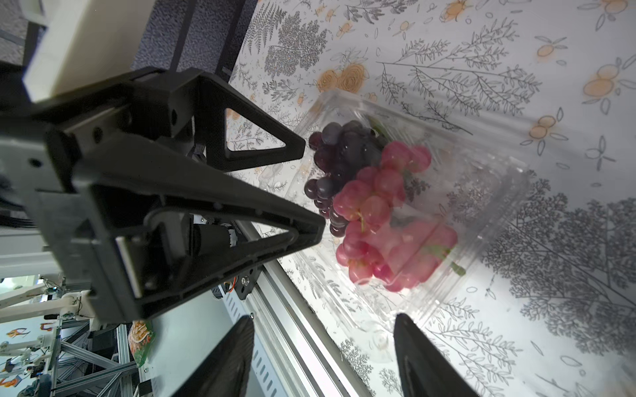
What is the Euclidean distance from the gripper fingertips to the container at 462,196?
16.0 cm, roughly.
